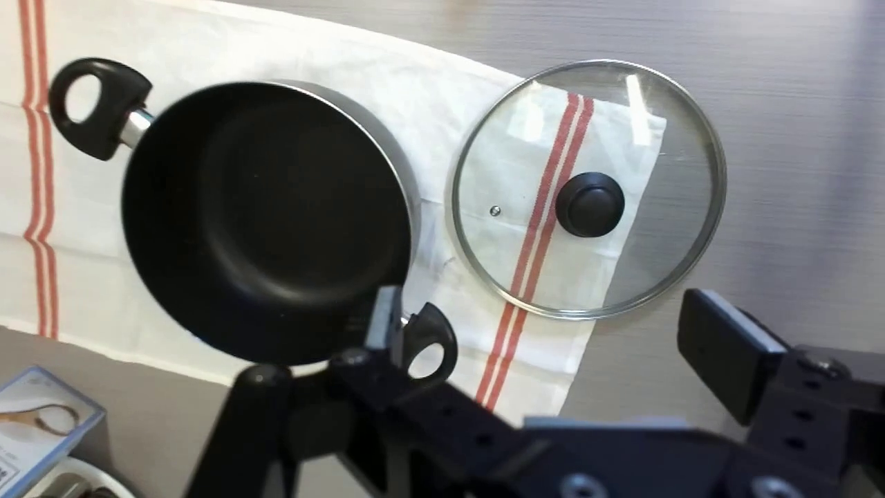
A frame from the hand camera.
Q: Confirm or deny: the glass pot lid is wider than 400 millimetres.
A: no
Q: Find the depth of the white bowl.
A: approximately 648 millimetres
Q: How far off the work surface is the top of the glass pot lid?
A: approximately 58 millimetres
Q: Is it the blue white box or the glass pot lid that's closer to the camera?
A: the glass pot lid
